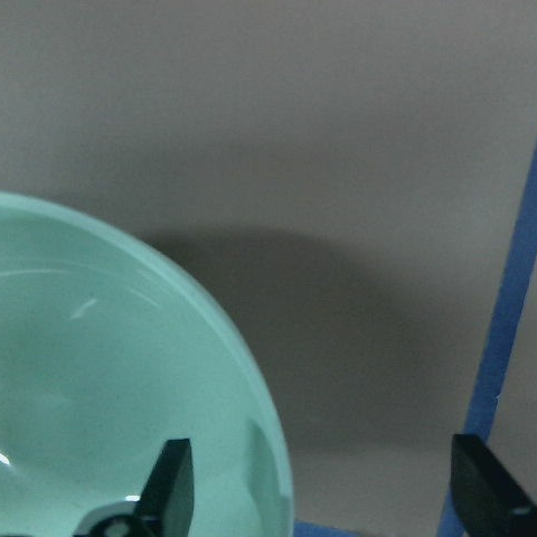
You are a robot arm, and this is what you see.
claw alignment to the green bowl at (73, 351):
left by 8.7 centimetres; up by 2.5 centimetres
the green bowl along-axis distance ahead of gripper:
2.8 centimetres
